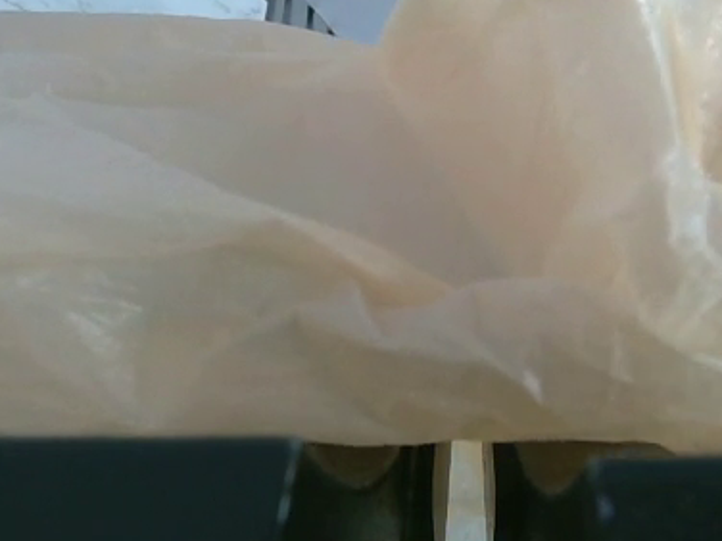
[request] What distance separates the spot at pixel <271, 20> from the camera? Round it.
[reply] Somewhere near 0.61 meters.
[request] If I'm looking through this camera, how far away is the spot at pixel <35, 509>? Round it.
[reply] The camera is 0.04 meters from the spot at pixel <35, 509>.
[request] How do the spot at pixel <219, 8> and the spot at pixel <187, 517> compare, which is closer to the camera?
[reply] The spot at pixel <187, 517>, by the look of it.
[request] Can you tell how far the spot at pixel <139, 482> is from the camera? Round it.
[reply] Depth: 0.04 meters.
[request] The spot at pixel <192, 2> is how far from the camera? Round it.
[reply] It's 0.52 meters away.
[request] Kindly provide the distance between the spot at pixel <187, 517> and the spot at pixel <271, 20>. Round it.
[reply] Approximately 0.62 meters.
